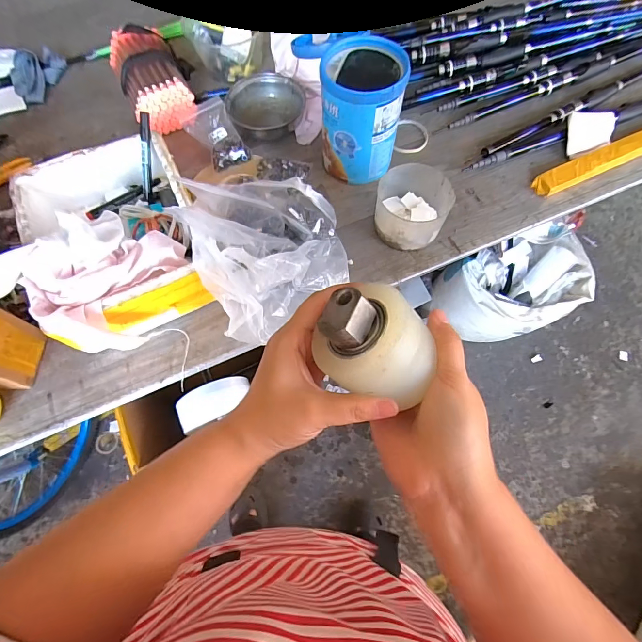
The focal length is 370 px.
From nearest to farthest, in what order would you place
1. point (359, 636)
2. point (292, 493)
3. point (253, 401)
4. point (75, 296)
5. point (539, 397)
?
point (359, 636) → point (253, 401) → point (75, 296) → point (292, 493) → point (539, 397)

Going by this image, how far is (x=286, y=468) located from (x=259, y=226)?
2.808ft

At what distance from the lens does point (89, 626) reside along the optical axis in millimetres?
221

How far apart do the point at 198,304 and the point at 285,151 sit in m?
0.356

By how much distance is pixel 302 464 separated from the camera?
119.7cm

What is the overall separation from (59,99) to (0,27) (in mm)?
331

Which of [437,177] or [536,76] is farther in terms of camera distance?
[536,76]

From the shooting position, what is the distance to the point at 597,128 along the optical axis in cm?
66.3

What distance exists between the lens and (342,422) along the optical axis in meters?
0.229

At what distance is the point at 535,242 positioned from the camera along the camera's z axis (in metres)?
1.076

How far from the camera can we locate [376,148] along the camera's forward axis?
59.9 centimetres

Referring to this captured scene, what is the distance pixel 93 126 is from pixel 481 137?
30.17 inches

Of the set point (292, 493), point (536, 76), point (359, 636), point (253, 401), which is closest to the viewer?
point (359, 636)

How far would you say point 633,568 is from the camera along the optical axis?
1.081 metres

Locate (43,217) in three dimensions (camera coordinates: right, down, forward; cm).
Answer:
(-41.4, -15.4, 54.9)

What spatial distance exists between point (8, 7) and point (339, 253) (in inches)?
40.97

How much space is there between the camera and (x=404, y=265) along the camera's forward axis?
1.955ft

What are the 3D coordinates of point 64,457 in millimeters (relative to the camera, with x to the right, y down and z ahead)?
(-840, 447, 1206)

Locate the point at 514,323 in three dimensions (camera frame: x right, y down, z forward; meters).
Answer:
(0.543, 0.006, 1.033)

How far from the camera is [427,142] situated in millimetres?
700

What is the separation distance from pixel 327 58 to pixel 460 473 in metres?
0.578

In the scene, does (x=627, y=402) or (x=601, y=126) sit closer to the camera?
(x=601, y=126)

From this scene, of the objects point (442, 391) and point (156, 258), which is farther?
point (156, 258)
